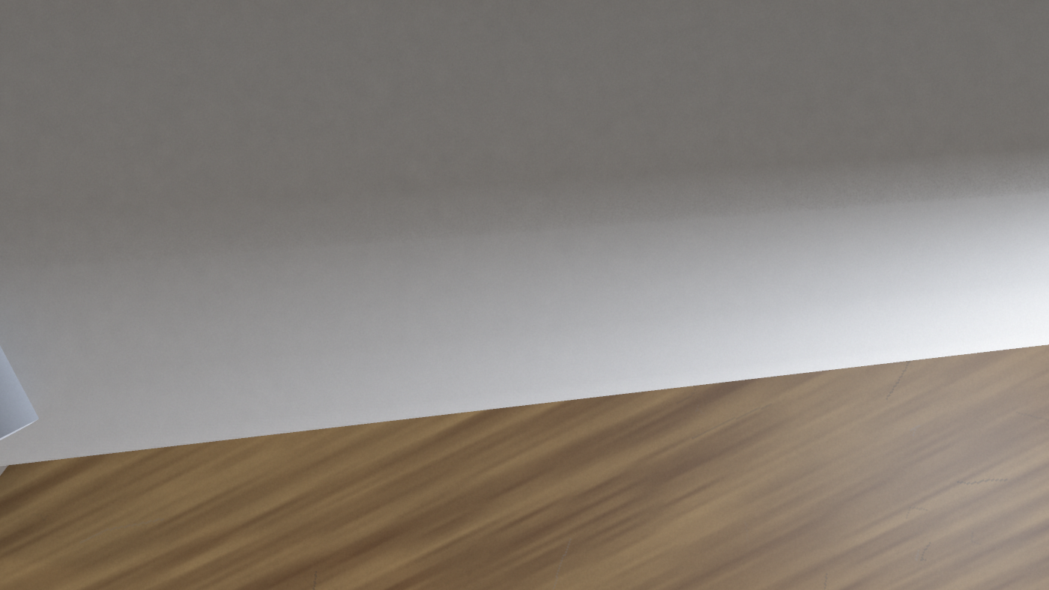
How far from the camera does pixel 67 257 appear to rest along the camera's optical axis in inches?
15.19

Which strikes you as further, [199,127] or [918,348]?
[918,348]

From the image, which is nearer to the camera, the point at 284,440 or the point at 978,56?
the point at 978,56

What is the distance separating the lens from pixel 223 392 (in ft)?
1.348

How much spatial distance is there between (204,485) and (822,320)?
0.574 metres

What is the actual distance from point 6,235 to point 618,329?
91 mm

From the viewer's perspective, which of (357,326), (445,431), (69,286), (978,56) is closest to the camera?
(69,286)

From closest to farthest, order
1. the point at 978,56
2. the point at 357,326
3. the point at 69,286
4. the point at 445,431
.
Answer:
the point at 69,286, the point at 357,326, the point at 978,56, the point at 445,431

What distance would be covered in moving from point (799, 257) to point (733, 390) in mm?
567

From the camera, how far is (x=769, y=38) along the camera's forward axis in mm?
460

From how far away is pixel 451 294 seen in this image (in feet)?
1.388

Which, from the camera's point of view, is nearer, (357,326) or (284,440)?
(357,326)

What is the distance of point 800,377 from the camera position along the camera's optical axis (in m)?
1.024

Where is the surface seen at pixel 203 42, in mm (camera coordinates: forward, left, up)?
(406, 35, 28)

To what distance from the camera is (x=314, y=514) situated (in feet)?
3.372

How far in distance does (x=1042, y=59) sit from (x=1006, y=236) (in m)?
0.025

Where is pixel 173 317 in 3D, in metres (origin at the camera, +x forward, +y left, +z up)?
(0.398, 0.038, -0.002)

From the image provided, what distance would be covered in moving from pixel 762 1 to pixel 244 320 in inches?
3.78

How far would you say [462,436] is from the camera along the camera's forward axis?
3.367 ft

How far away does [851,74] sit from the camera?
0.466m

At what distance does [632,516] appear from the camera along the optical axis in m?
1.026

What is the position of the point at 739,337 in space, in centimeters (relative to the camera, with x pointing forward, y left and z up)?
(46.3, -2.7, -0.5)

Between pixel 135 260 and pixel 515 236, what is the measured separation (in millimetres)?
53
